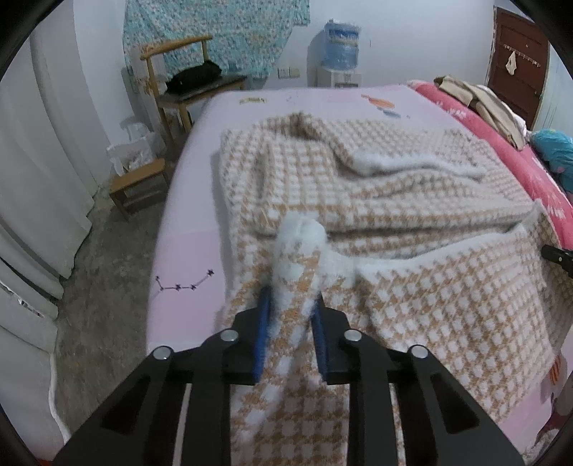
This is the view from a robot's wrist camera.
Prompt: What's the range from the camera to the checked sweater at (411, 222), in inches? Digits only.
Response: 5.8

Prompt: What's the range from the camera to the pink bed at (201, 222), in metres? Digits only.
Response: 0.198

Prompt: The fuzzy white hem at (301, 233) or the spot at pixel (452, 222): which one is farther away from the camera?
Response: spot at pixel (452, 222)

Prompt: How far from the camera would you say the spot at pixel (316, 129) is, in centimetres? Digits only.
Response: 22.7

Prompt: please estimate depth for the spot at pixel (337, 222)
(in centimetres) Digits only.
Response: 14.8

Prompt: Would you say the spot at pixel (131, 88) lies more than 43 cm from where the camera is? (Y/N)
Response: Y

